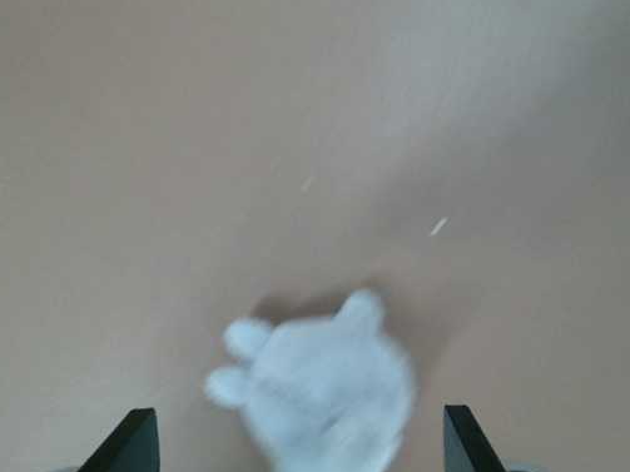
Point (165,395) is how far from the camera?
Approximately 316 mm
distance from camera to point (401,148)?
Approximately 298 mm
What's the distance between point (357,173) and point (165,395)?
Approximately 188 mm
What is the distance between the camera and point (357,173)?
Approximately 301 mm
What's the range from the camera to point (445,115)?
Approximately 295 mm
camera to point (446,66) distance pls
Approximately 294 mm
